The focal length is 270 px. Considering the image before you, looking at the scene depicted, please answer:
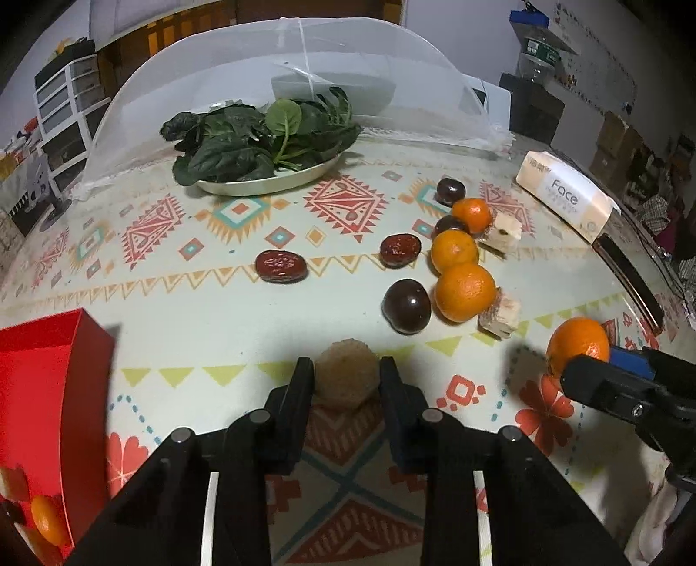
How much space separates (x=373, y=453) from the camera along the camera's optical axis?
107 millimetres

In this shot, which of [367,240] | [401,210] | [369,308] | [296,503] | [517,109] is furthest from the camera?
[517,109]

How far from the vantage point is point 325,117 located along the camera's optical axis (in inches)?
8.07

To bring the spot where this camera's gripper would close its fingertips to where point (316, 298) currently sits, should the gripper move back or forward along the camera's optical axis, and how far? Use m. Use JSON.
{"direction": "forward", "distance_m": 0.026}

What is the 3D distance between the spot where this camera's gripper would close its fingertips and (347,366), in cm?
2.0

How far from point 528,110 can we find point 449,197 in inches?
55.27

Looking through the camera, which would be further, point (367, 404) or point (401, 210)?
point (401, 210)

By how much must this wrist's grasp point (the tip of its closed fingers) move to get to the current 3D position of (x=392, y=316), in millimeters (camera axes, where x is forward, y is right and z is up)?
(7, 24, 24)

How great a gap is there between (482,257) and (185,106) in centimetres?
47.7

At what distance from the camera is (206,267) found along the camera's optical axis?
16.7cm

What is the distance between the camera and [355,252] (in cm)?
18.2

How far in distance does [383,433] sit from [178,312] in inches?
5.41

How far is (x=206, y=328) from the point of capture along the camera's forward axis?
0.456 ft

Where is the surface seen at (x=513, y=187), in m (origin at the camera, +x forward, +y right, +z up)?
(0.285, 0.223, 0.143)

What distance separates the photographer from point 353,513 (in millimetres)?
88

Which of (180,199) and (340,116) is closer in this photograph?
(180,199)

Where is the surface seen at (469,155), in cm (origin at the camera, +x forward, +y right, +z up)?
(33.1, 18.6, 21.1)

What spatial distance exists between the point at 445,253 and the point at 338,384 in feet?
0.34

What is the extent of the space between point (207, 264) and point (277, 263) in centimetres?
6.0

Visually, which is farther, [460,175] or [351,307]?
[460,175]

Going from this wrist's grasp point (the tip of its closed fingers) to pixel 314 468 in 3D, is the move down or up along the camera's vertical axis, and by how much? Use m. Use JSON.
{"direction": "down", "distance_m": 0.043}

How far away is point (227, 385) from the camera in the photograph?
0.12 m

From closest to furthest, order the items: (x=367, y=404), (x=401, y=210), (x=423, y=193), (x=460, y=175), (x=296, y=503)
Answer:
1. (x=296, y=503)
2. (x=367, y=404)
3. (x=401, y=210)
4. (x=423, y=193)
5. (x=460, y=175)

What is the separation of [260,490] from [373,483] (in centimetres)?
6.9

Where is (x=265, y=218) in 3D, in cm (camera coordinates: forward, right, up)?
(20.1, -6.4, 6.1)

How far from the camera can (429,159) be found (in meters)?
0.30

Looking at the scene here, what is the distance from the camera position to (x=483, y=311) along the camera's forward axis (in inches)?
5.30
